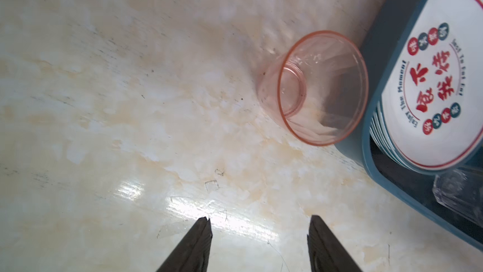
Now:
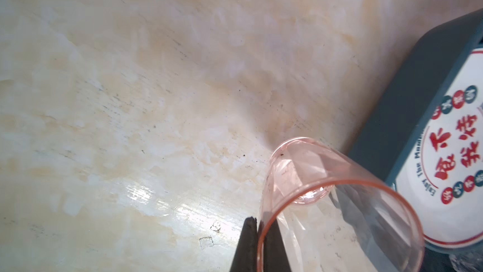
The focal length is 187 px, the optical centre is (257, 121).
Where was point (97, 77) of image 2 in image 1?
[90, 19]
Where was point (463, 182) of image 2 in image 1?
[441, 114]
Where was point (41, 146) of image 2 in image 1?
[37, 92]
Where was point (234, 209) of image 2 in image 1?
[235, 152]
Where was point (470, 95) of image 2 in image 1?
[443, 32]
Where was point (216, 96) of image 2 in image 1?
[211, 39]
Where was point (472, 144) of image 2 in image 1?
[446, 78]
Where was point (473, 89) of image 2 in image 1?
[445, 27]
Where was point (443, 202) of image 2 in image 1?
[425, 132]
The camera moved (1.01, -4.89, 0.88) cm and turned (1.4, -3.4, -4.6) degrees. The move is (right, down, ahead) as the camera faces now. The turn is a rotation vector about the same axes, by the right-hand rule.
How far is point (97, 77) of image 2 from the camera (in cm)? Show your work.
In image 1: (90, 19)
Lens distortion: small, but non-square pixels can throw off triangulation
Depth by eye ~ 14.9 cm
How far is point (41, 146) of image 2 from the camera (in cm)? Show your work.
In image 1: (37, 92)
Lens distortion: small
With the camera's turn undone = (37, 92) rotated by (-1.4, 3.4, 4.6) degrees = (65, 82)
Disparity in y = 82 - 146 = -64 px
Pixels from centre = 82 - 121 = -39 px
Depth = (focal length * move down - pixels from centre * move ahead) / disparity = (187 * (-4.89) - (-39) * 0.88) / (-64) = (-914.43 - (-34.32)) / (-64) = -880.11 / (-64) = 13.8 cm
